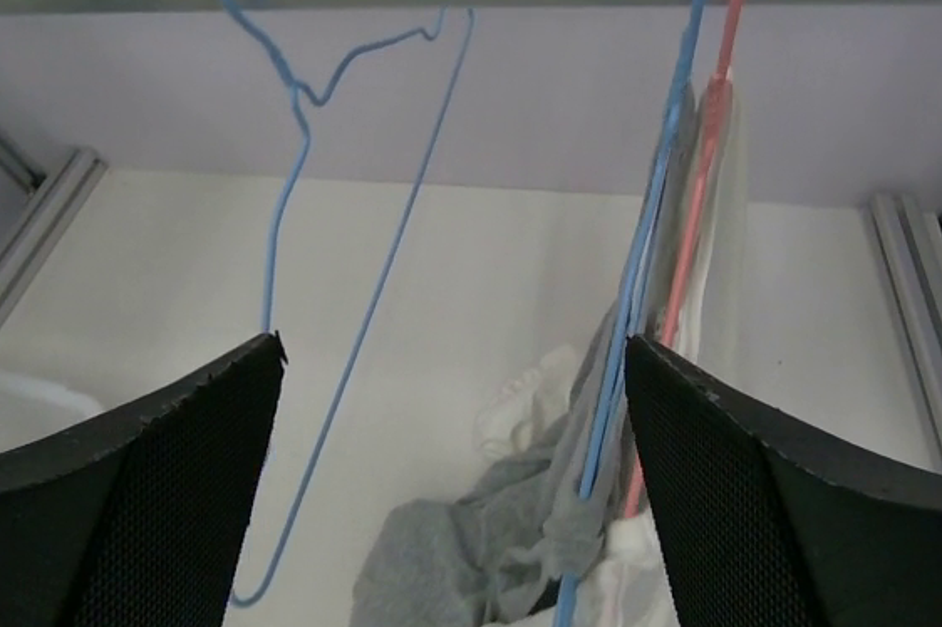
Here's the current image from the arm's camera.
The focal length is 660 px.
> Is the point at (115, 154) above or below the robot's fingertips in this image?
above
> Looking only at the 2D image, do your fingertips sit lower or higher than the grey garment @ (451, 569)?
higher
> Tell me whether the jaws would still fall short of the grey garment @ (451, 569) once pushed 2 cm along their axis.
yes
